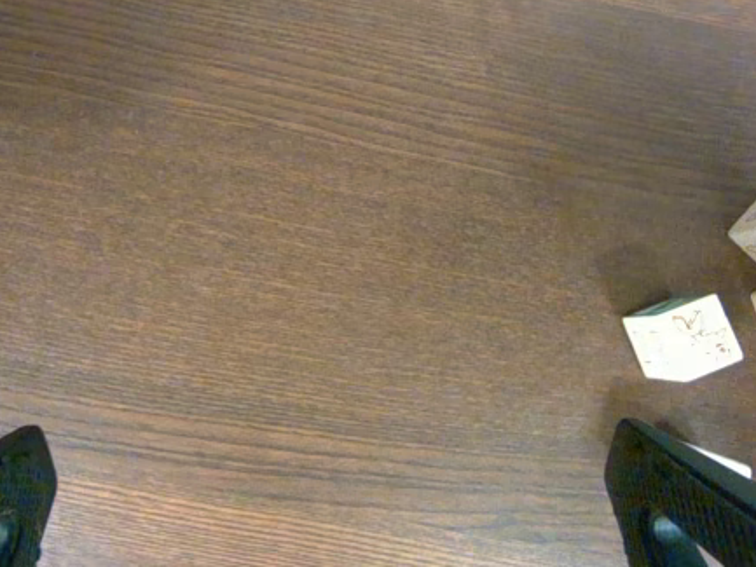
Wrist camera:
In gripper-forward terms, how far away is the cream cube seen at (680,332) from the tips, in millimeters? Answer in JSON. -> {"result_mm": 134}
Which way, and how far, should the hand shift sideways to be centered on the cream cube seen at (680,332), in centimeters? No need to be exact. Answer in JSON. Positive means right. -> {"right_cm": 15}
